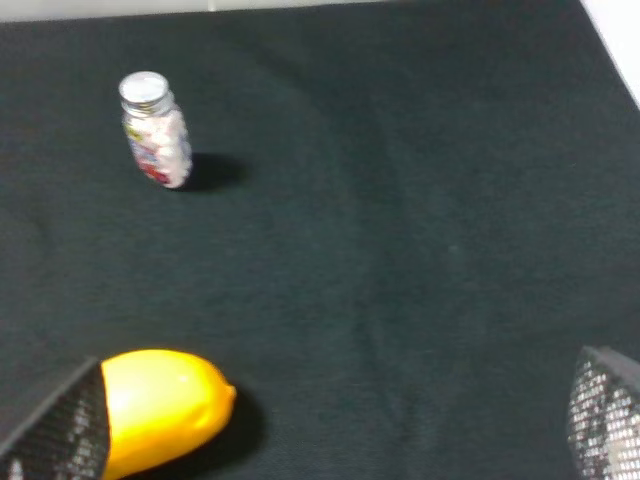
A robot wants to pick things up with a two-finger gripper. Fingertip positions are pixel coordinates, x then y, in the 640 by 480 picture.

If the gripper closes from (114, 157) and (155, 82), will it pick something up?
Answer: Yes

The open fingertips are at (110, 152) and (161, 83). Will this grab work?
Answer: Yes

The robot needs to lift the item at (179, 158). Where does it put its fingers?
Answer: [[110, 132], [196, 115]]

